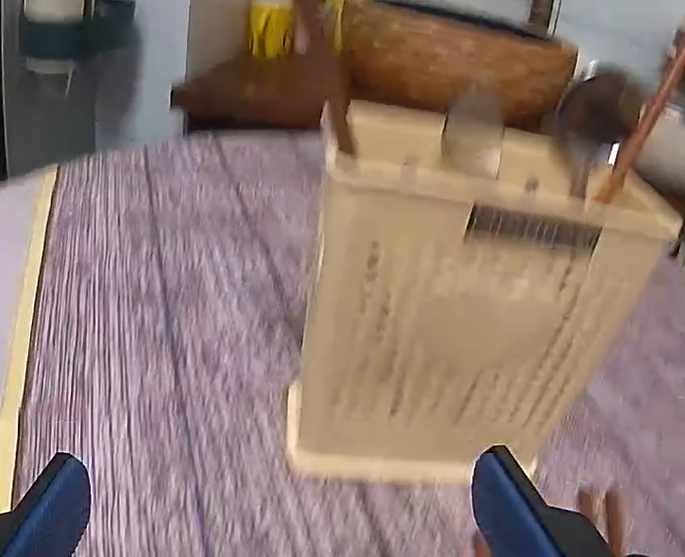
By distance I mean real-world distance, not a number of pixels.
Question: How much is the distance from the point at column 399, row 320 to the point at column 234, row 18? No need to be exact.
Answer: 904mm.

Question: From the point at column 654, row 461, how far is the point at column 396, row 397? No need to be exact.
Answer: 192mm.

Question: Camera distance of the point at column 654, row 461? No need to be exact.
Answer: 308mm.

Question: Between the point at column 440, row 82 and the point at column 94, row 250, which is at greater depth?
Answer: The point at column 440, row 82.

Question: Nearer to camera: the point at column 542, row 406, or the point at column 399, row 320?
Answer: The point at column 399, row 320.

